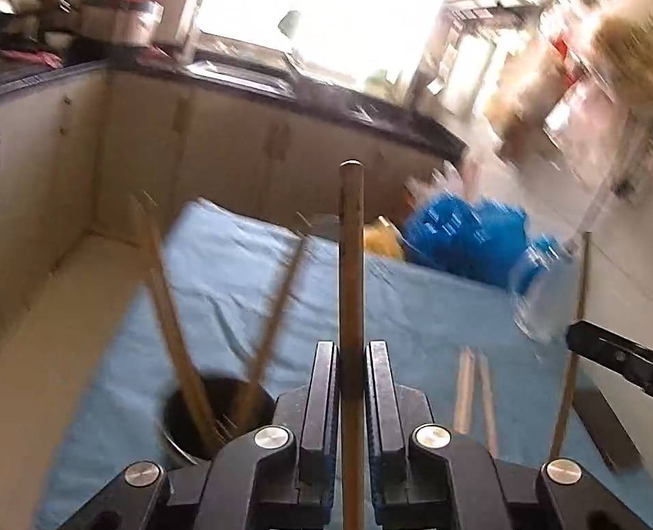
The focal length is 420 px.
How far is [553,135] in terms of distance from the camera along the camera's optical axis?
0.814 metres

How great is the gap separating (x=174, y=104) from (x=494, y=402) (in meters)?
1.457

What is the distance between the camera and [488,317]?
68.7 centimetres

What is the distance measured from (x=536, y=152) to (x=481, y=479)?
1.227 metres

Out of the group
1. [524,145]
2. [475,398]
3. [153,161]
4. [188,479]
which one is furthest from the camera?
[153,161]

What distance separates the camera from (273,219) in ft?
5.553

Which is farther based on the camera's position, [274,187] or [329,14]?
[329,14]

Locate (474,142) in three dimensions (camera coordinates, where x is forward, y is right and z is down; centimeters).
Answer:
(149.8, 56.4, -46.9)

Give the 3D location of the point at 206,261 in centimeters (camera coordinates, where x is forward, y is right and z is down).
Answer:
(55.8, -16.3, -0.4)

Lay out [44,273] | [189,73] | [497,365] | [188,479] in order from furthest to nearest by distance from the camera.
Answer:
1. [189,73]
2. [44,273]
3. [497,365]
4. [188,479]

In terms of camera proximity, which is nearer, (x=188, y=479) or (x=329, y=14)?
(x=188, y=479)

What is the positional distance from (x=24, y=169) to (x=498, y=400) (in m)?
1.276

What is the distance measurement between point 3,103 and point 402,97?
5.708 feet

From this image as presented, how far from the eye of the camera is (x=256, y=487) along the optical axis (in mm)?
68

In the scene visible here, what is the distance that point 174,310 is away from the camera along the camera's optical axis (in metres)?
0.232

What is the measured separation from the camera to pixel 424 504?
0.066 meters

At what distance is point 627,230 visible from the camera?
70.4 centimetres

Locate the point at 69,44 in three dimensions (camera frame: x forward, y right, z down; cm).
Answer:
(126.3, -102.8, -84.3)

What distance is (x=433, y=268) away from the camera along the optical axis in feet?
3.258

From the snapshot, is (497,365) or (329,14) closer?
(497,365)

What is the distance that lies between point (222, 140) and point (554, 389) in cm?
138.6

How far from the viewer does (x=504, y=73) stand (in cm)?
120.0

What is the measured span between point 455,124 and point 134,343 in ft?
5.495
